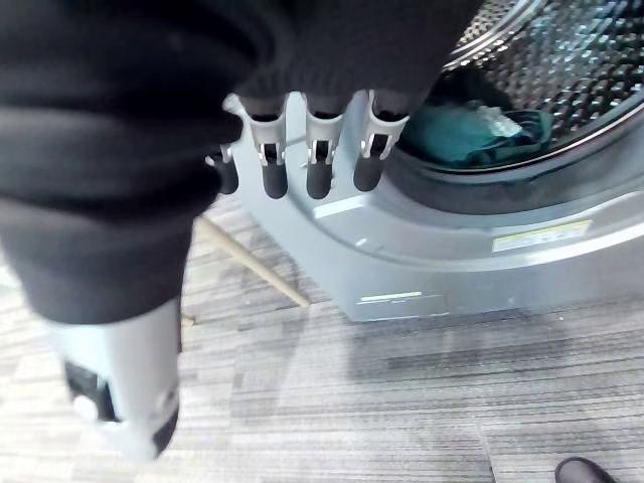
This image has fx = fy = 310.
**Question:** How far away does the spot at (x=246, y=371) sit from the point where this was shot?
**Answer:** The spot at (x=246, y=371) sits about 0.642m away.

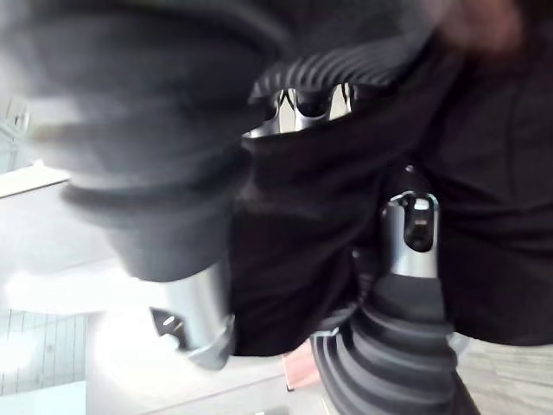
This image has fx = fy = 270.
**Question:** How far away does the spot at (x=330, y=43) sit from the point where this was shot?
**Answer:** The spot at (x=330, y=43) sits about 0.152m away.

